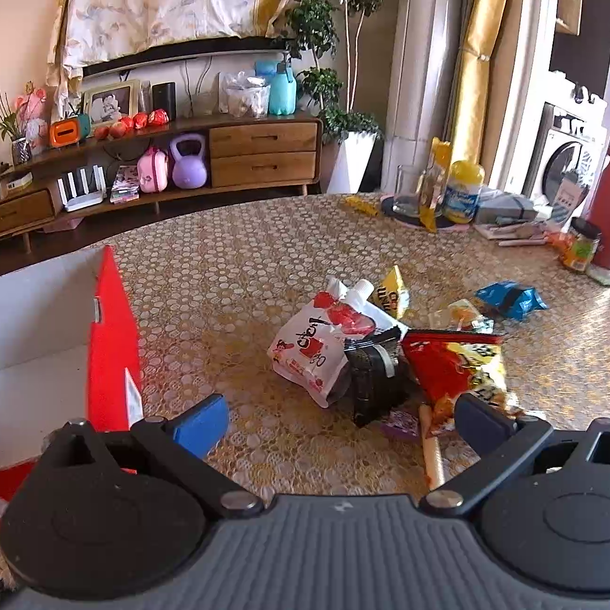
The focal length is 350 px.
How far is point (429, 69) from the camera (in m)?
1.337
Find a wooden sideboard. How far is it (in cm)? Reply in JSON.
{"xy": [261, 150], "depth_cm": 146.2}
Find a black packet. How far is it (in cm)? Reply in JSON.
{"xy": [373, 376], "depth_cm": 26.3}
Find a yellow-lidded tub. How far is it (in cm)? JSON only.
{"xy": [460, 193], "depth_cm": 55.8}
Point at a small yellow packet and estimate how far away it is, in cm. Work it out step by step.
Pixel: (392, 291)
Edge pixels: (381, 281), (409, 302)
Size in pixels = √((409 - 381)² + (302 - 281)²) = 35 px
Real size ≈ 3.8 cm
Depth = focal length × real size / size in pixels = 350 × 3.8 / 35 = 38.0 cm
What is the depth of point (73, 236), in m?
1.409
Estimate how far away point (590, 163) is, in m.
1.682
